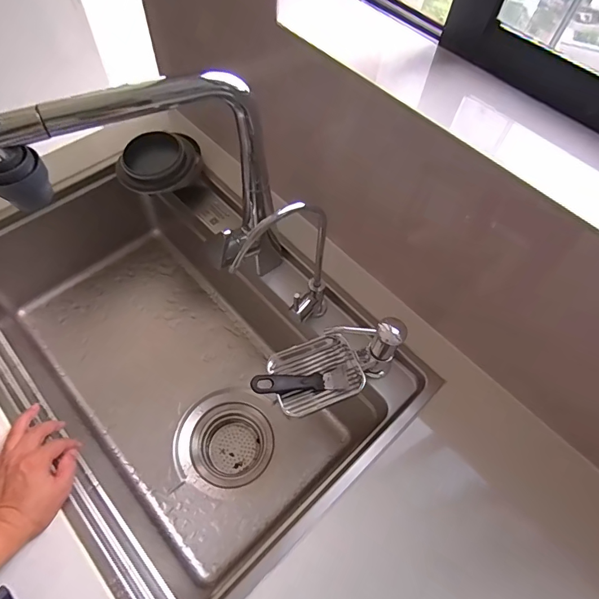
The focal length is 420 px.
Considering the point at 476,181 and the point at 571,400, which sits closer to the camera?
the point at 571,400

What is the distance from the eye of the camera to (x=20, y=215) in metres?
0.70

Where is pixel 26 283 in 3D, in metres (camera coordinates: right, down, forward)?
(-0.606, -0.036, 0.933)

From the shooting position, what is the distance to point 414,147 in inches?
25.53

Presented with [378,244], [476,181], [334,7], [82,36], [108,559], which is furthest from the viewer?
[82,36]

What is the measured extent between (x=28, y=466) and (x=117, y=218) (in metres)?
0.71

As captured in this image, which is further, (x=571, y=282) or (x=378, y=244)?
(x=378, y=244)

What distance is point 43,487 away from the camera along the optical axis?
18.25 inches

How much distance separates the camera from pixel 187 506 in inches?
26.59

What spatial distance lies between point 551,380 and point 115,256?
0.82 m

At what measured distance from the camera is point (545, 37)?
0.43 m

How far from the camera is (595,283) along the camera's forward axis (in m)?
0.56

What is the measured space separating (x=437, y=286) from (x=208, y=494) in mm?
508

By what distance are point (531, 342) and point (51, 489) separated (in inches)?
25.49

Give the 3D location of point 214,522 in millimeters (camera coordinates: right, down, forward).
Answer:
(-135, 354, 669)

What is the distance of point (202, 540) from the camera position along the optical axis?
0.65m

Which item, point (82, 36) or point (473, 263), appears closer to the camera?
point (473, 263)

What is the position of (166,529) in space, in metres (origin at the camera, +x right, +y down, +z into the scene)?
(-0.206, 0.358, 0.653)

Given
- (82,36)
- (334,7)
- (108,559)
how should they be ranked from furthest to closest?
1. (82,36)
2. (334,7)
3. (108,559)

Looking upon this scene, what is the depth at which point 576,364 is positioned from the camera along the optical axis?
0.57 m

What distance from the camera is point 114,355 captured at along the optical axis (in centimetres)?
79.7

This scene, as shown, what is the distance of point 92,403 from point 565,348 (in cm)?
75.8

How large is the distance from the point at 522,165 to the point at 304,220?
1.036 ft
